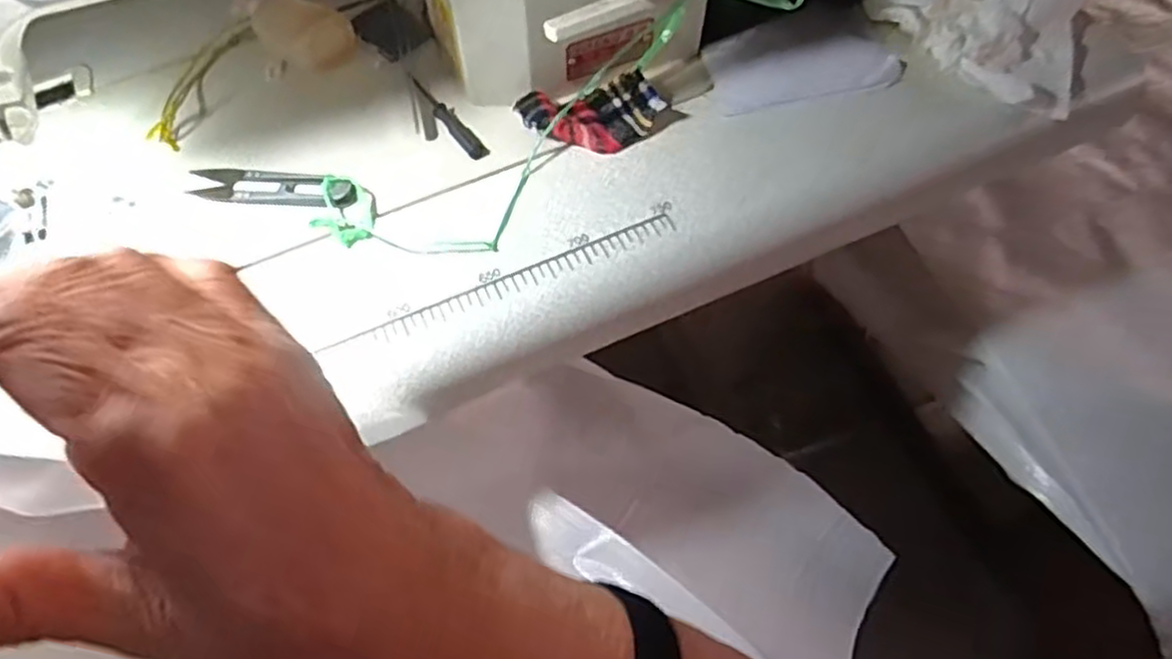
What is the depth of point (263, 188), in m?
0.413
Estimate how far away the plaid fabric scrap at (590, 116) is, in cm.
42.3
